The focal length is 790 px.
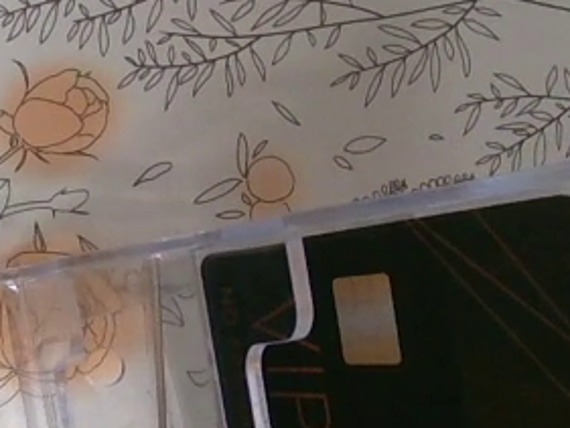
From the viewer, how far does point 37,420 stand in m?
0.15

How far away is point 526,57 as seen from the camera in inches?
7.42

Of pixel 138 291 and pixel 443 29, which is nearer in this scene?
pixel 138 291

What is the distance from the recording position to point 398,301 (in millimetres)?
98

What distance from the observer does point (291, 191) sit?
0.555ft

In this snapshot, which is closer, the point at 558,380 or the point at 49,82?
the point at 558,380

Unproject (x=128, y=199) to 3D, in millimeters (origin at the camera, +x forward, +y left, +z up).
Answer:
(158, 31, 3)

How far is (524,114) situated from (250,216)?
0.218 ft

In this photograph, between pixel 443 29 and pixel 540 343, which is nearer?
pixel 540 343

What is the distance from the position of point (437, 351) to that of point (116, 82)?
92mm

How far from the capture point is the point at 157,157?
161 millimetres

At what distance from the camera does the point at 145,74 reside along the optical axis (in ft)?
0.53

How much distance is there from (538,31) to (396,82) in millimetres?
36

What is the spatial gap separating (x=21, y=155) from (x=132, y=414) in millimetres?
56

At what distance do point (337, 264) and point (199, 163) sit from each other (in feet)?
0.22

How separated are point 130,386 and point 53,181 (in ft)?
0.14

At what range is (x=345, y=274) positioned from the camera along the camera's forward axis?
0.337 ft

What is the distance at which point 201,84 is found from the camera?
16.5cm

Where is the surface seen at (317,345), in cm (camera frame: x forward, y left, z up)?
(10.6, -0.4, -1.8)

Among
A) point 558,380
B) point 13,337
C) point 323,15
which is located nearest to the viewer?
point 558,380

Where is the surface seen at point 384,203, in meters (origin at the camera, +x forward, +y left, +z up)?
(0.173, -0.020, 0.002)

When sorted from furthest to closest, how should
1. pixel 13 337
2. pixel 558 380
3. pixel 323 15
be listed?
pixel 323 15 > pixel 13 337 > pixel 558 380

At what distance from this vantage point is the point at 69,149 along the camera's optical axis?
6.11 inches
